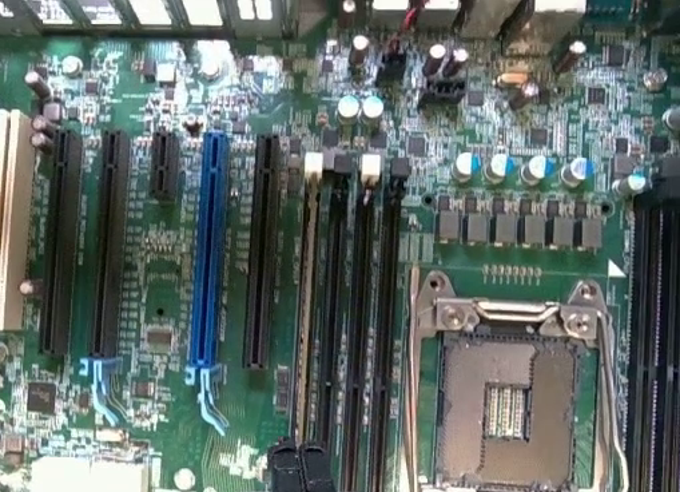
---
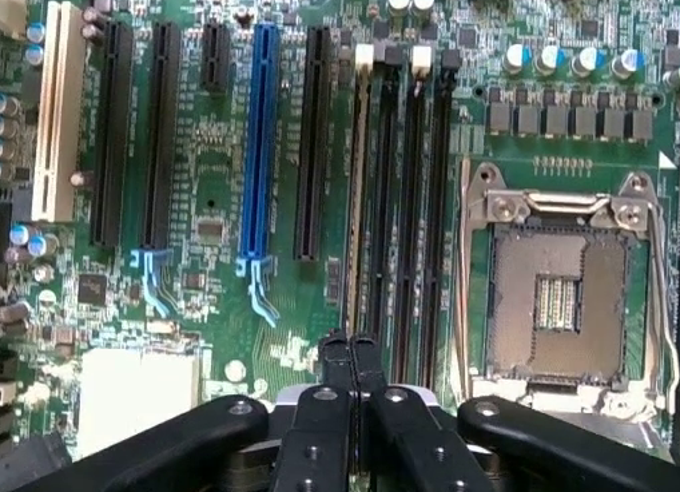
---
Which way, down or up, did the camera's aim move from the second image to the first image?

up

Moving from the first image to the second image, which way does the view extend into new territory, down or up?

down

